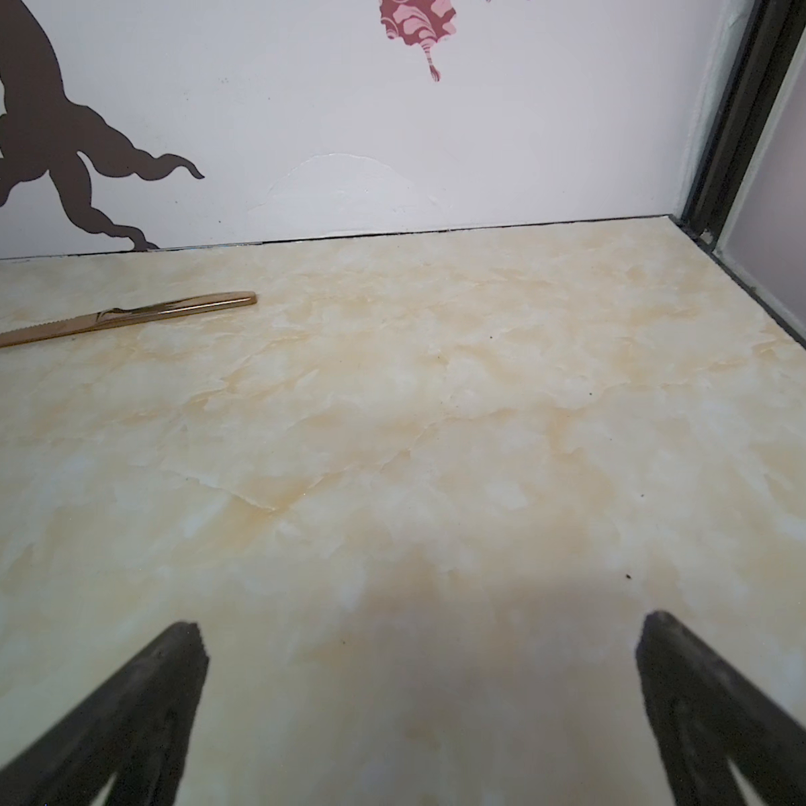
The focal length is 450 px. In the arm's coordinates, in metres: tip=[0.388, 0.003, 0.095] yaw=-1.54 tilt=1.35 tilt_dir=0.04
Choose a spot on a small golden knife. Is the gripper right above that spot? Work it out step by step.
Small golden knife: at (93, 324)
Where the gripper would land: (427, 757)
Error right in the picture ≈ -0.237 m
Error up in the picture ≈ 0.241 m
Picture right, in the arm's axes = (cos(yaw), sin(yaw)) = (cos(-1.54), sin(-1.54)) = (0.031, -1.000)
Picture up, in the arm's axes = (-sin(yaw), cos(yaw)) = (1.000, 0.031)
Move = error right × picture right + error up × picture up = -0.237 × (0.031, -1.000) + 0.241 × (1.000, 0.031) = (0.234, 0.244) m
Target = tip + move = (0.388, 0.003) + (0.234, 0.244) = (0.622, 0.247) m
Length of the move = √(0.234² + 0.244²) = 0.338 m
Lined up (within 0.02 m)? 0.338 ≥ 0.02, so no
